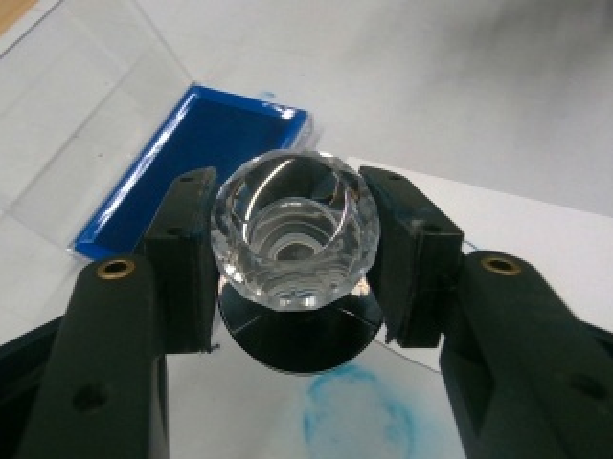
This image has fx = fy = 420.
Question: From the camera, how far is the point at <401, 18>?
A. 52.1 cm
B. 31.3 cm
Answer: B.

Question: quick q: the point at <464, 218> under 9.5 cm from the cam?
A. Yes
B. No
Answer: B.

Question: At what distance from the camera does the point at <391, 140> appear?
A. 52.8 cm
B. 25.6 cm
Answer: B.

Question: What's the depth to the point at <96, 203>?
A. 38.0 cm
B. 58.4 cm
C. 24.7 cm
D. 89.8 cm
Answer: C.

